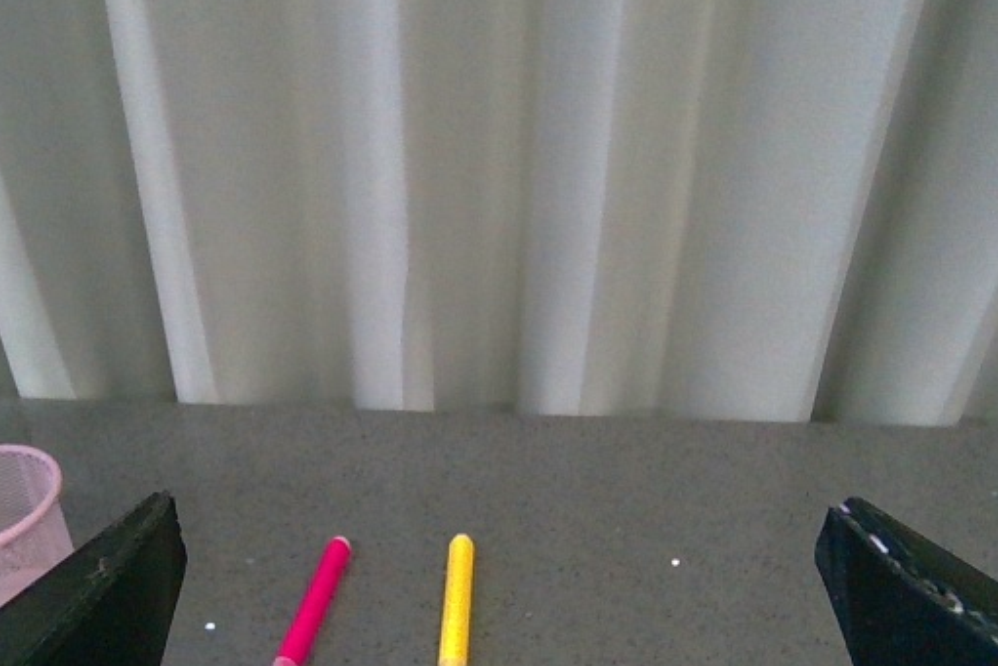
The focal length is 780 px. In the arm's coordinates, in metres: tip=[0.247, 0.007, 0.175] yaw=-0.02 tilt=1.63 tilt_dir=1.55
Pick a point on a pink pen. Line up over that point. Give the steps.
Pink pen: at (303, 631)
Going straight down, the gripper lands: below the picture
Gap right in the picture ≈ -0.084 m
Gap up in the picture ≈ 0.239 m
Picture right, in the arm's axes = (cos(yaw), sin(yaw)) = (cos(-0.02), sin(-0.02)) = (1.000, -0.020)
Picture up, in the arm's axes = (-sin(yaw), cos(yaw)) = (0.020, 1.000)
Move = gap right × picture right + gap up × picture up = -0.084 × (1.000, -0.020) + 0.239 × (0.020, 1.000) = (-0.079, 0.241) m
Goal = tip + move = (0.247, 0.007) + (-0.079, 0.241) = (0.168, 0.248) m
Length of the move = √((-0.079)² + 0.241²) = 0.254 m
Lined up before the move (within 0.02 m)? 0.254 ≥ 0.02, so no
